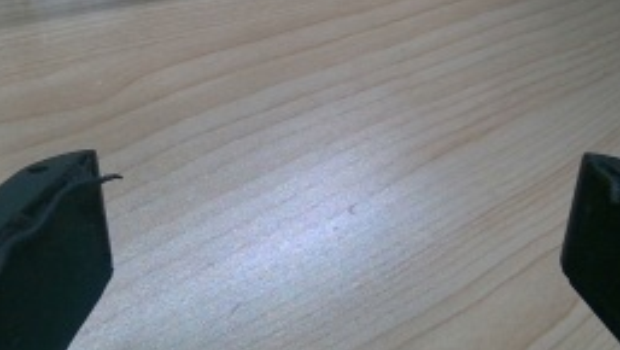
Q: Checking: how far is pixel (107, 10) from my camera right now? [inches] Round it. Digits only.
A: 8
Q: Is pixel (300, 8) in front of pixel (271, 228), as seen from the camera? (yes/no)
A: No.
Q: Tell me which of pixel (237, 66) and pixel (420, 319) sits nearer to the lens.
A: pixel (420, 319)
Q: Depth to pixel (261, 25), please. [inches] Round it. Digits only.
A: 8
